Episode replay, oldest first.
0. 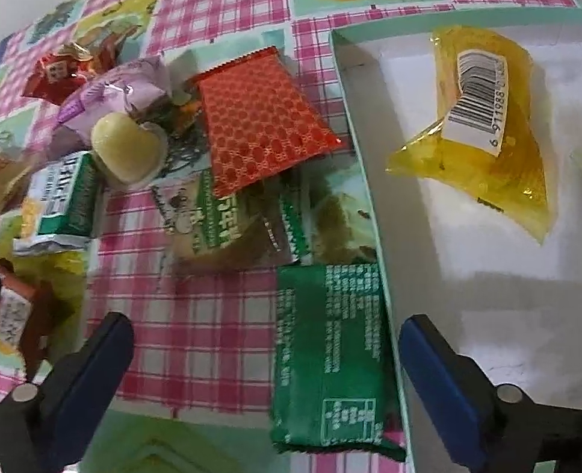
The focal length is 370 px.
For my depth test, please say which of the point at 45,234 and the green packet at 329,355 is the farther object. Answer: It would be the point at 45,234.
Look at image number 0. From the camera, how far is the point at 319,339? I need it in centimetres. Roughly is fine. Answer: 13 cm.
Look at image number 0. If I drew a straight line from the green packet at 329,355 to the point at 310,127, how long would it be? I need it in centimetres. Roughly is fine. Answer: Somewhere around 10 cm.
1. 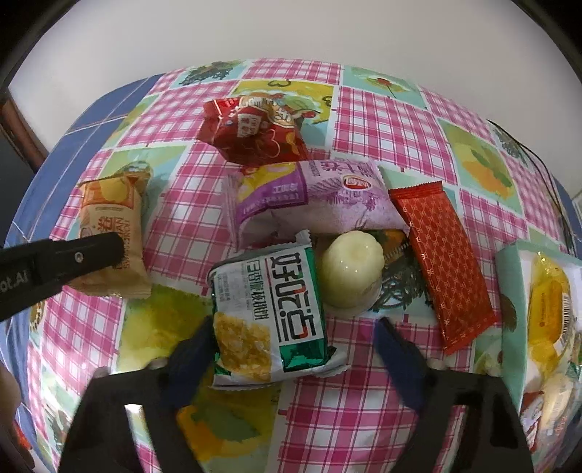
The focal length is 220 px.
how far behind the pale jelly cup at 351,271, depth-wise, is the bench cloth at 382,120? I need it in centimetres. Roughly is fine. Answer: It's 8 cm farther away.
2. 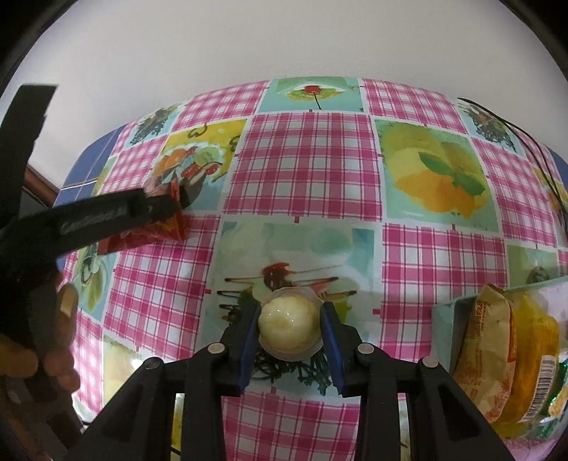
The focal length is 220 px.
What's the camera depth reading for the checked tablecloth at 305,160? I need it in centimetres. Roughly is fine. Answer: 17 cm, roughly.
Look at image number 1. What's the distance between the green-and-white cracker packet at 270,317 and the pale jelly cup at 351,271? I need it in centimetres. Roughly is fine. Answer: Best guess: 4 cm.
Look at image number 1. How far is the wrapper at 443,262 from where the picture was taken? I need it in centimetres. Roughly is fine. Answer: The depth is 12 cm.
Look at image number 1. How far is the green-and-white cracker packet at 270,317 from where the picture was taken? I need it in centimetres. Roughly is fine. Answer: 10 cm or so.
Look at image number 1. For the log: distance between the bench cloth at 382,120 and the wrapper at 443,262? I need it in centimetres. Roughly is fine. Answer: Straight line: 15 cm.
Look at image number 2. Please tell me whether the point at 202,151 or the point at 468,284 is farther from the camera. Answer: It would be the point at 202,151.
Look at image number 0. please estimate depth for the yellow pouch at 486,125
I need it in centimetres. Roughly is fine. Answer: About 12 cm from the camera.
